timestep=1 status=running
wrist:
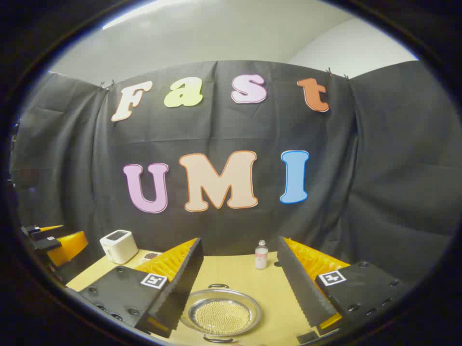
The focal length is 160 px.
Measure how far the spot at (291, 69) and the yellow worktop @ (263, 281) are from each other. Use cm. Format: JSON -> {"result_cm": 131.2}
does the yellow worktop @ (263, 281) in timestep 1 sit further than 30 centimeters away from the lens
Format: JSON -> {"result": true}
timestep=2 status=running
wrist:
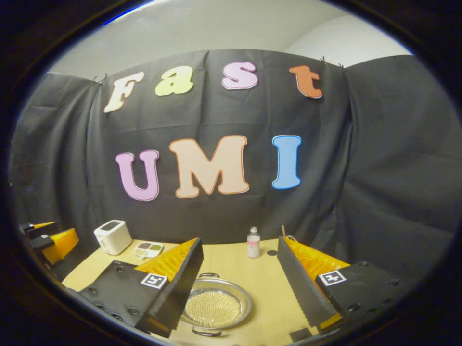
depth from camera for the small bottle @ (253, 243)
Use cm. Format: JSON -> {"result_cm": 61.7}
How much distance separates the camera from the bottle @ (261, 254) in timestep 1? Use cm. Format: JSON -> {"result_cm": 59.9}
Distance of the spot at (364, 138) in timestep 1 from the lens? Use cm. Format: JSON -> {"result_cm": 57.0}
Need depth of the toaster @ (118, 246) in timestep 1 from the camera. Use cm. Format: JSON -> {"result_cm": 55.0}
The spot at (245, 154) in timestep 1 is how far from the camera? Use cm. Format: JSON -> {"result_cm": 71.9}
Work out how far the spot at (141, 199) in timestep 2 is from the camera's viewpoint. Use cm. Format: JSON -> {"result_cm": 70.7}
